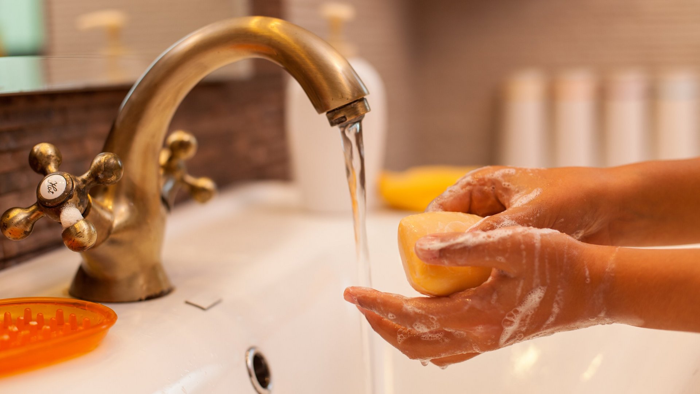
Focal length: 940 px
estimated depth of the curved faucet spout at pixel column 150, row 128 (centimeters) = 54.6
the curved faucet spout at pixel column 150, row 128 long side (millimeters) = 200
